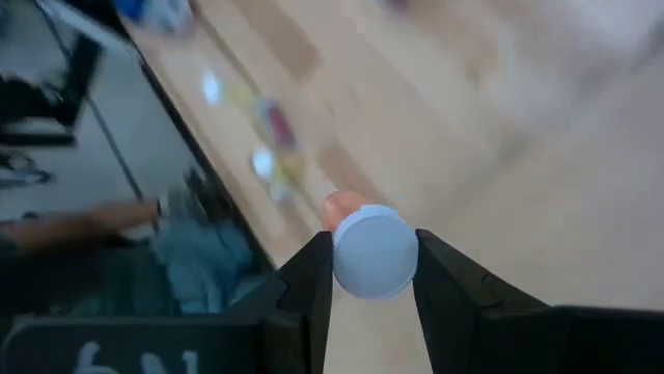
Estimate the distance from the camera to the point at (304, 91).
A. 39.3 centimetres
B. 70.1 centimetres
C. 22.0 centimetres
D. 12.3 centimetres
A. 39.3 centimetres
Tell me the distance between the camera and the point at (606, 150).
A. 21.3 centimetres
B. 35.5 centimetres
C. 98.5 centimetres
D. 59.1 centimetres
A. 21.3 centimetres
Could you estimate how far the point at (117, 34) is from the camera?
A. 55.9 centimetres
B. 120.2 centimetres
A. 55.9 centimetres
